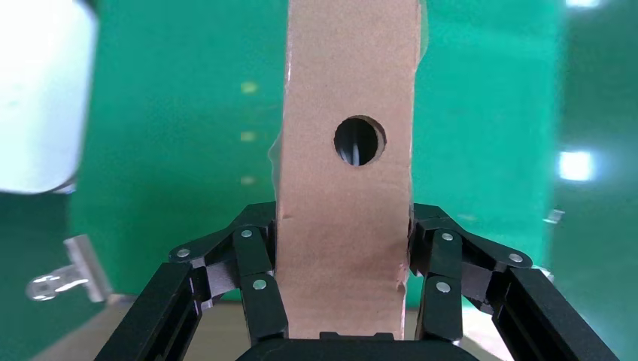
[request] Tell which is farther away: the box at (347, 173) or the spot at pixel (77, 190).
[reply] spot at pixel (77, 190)
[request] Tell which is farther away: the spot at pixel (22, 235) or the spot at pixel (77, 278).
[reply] spot at pixel (22, 235)
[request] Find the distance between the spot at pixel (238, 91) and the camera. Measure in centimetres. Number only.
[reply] 40
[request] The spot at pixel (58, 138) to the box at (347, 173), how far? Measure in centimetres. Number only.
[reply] 45
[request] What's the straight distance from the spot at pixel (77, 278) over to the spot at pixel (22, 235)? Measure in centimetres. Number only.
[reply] 16
